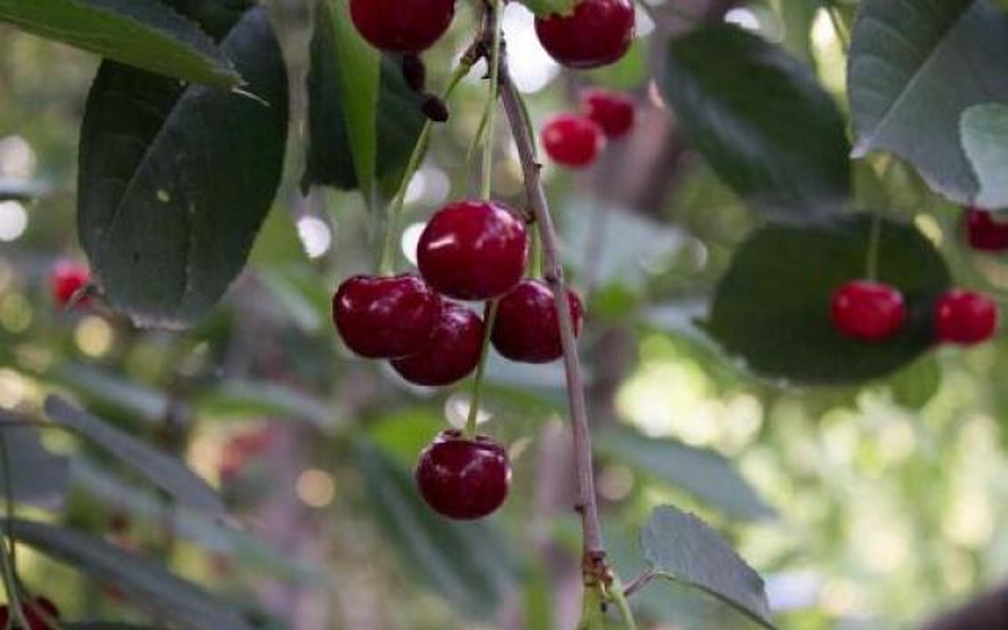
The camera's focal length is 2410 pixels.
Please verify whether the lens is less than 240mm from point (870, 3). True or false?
False.
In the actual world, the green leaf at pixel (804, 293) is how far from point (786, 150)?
54mm.
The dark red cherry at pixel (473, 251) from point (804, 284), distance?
225mm.
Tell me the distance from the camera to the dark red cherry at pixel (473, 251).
417mm.
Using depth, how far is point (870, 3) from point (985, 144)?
38mm.
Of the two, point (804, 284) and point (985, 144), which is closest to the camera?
Point (985, 144).
